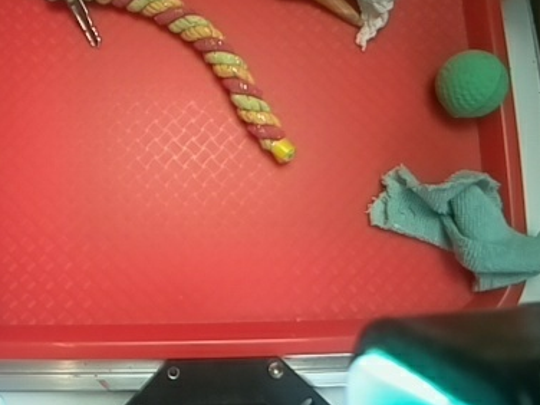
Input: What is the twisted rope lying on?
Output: A red tray
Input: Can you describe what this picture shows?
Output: A red tray seen from above holds a multicolored twisted rope, a green ball, a crumpled teal cloth and a few partly visible items, with dark equipment at the bottom edge.
Input: The crumpled pale aqua-blue terry cloth seen at (471,227): more than 50 cm from the lens or not? Reply YES or NO.
Output: NO
Input: the depth at the nearby round teal-green knitted ball seen at (471,84)? Answer in a sentence.
Output: The depth is 30.3 cm.
Input: Is the surface at (39,343) in front of the surface at (527,269), as seen from the camera? Reply YES or NO.
Output: YES
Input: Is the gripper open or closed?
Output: It's not possible to tell, because only part of the dark equipment at the bottom edge is in view.
Input: How far is it from the nearby round teal-green knitted ball seen at (471,84) over to the crumpled pale aqua-blue terry cloth seen at (471,227)? Tell me briefly.
Output: About 8.6 cm, straight-line.
